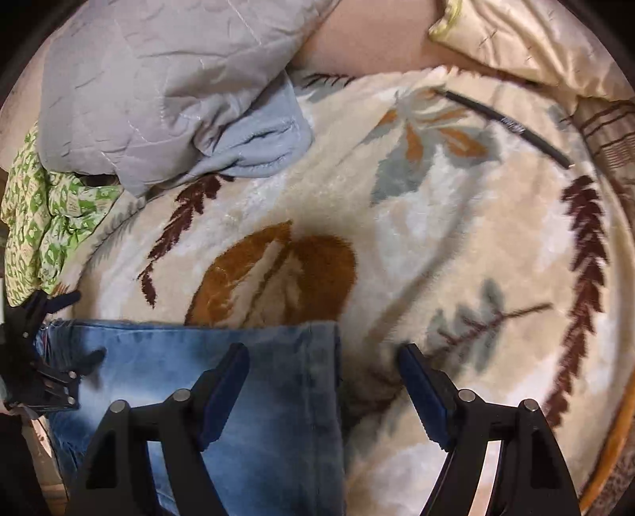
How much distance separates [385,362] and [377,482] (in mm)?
80

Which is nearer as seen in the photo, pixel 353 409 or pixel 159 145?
pixel 353 409

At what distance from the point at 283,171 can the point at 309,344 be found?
0.414ft

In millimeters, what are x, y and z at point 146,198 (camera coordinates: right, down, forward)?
(-194, -90, 208)

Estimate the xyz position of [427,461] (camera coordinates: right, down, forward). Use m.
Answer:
(0.063, 0.107, 0.104)

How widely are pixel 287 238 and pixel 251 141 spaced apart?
0.350 feet

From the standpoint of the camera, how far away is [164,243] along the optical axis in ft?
0.60

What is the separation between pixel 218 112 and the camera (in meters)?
0.16

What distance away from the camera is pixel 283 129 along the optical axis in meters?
0.18

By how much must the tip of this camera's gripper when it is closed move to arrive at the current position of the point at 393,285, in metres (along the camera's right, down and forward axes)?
(0.040, -0.033, 0.005)

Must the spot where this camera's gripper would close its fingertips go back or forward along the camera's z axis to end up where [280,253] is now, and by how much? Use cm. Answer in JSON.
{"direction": "forward", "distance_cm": 2.6}

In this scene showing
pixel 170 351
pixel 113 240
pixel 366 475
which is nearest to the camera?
pixel 366 475

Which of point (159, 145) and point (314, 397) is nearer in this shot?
point (314, 397)

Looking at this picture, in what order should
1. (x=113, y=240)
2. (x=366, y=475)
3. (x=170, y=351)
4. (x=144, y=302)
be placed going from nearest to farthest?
(x=366, y=475)
(x=170, y=351)
(x=144, y=302)
(x=113, y=240)

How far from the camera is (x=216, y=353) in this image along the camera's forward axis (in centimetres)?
13.9

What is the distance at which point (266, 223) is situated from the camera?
164mm

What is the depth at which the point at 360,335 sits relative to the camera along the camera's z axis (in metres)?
0.13

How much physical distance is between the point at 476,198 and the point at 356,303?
107 mm

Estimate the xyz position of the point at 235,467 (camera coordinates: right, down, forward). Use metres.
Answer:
(-0.055, 0.120, 0.114)

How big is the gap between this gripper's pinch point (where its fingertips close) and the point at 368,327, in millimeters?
27

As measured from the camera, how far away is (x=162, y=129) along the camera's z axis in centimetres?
13.7

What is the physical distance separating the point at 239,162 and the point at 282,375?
0.17 metres

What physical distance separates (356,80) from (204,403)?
303 millimetres

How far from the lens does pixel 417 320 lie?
0.12 metres

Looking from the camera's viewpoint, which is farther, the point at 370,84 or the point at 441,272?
the point at 370,84

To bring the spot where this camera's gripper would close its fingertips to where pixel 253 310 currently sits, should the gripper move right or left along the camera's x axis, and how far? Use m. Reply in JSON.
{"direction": "left", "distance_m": 0.044}

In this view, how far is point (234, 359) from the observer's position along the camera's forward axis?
9.6 centimetres
